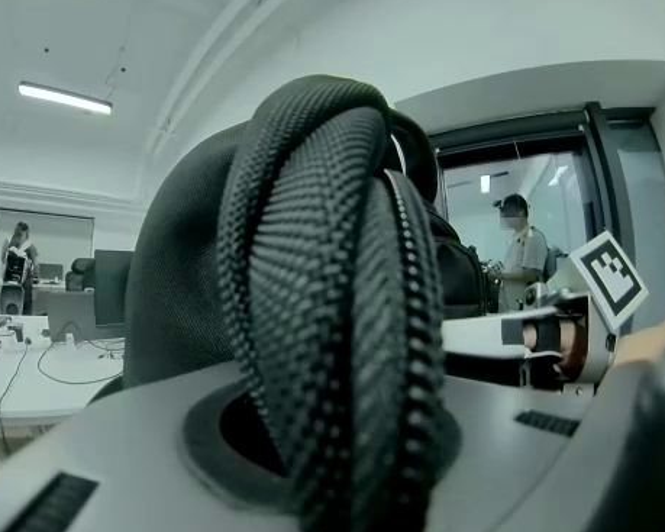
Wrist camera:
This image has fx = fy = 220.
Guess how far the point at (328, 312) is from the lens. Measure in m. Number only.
0.06
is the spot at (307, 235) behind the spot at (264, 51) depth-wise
No.
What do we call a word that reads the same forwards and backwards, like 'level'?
A word that reads the same in both directions is called a palindrome.
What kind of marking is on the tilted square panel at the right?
It has a blocky black and white pattern inside a black square with a white border.
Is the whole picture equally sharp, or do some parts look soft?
Some parts look soft, with the people in the background looking rather blurry.
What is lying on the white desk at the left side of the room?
Some loose cables.
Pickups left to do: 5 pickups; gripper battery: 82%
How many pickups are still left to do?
5 pickups
